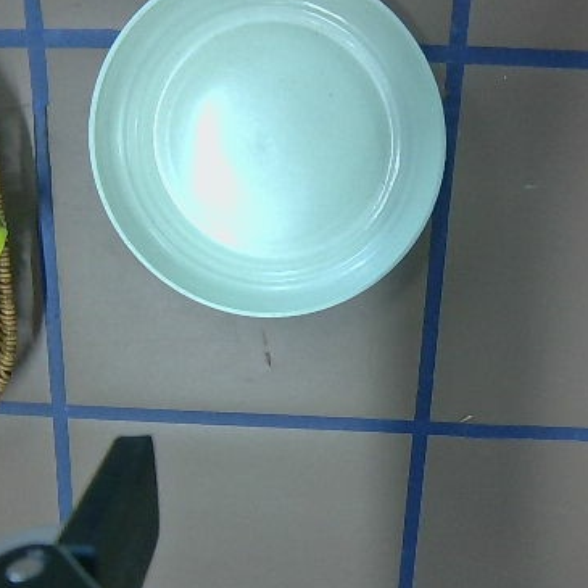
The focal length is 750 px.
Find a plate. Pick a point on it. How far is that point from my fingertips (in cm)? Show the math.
Where the fingertips would meet: pixel (381, 449), depth ≈ 15.9 cm
Plate: pixel (269, 139), depth ≈ 43.4 cm
Ahead = object depth - fingertip depth = 43.4 - 15.9 = 27.5 cm
Right of the fingertips ≈ -4.4 cm
Down from the fingertips ≈ -11.2 cm
Straight-line distance = sqrt(ahead^2 + right^2 + down^2) = sqrt(27.5^2 + (-4.4)^2 + (-11.2)^2) = 30.0 cm
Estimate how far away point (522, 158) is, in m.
0.441
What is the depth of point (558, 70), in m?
0.426
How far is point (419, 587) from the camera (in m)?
0.534
